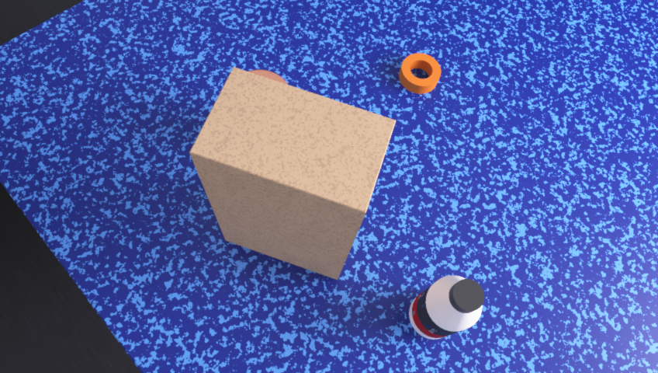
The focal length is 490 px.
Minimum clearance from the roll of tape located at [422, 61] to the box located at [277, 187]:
20.5 centimeters
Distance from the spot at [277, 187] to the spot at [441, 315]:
22.0 centimeters
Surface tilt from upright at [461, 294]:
90°
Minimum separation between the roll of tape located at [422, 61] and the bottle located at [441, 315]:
28.0 centimeters
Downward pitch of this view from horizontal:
67°
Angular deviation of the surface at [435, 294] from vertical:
29°
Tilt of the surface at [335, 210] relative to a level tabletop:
90°
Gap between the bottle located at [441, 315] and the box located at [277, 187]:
9.1 centimeters
